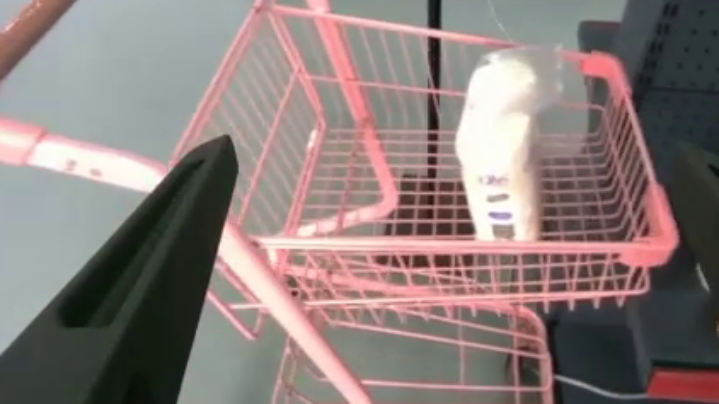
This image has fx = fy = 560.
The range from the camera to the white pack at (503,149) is 21 in.
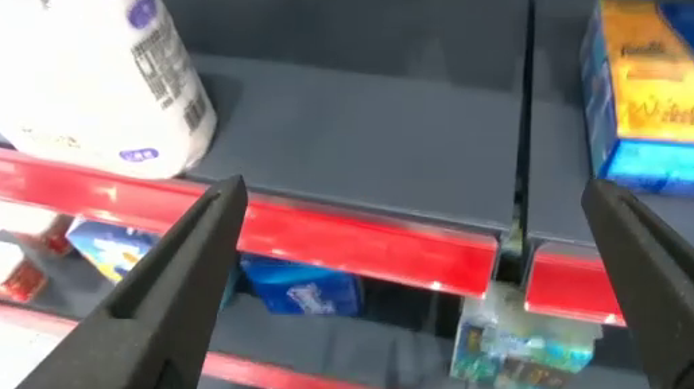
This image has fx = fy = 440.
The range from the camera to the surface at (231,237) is 5 in.
